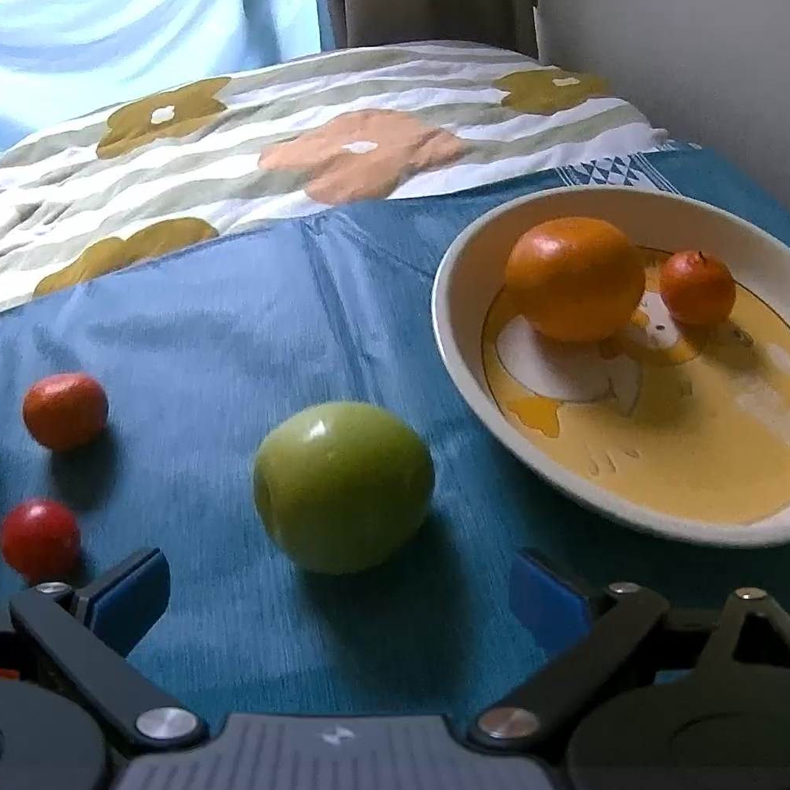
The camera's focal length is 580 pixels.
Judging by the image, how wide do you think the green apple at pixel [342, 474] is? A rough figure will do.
5 cm
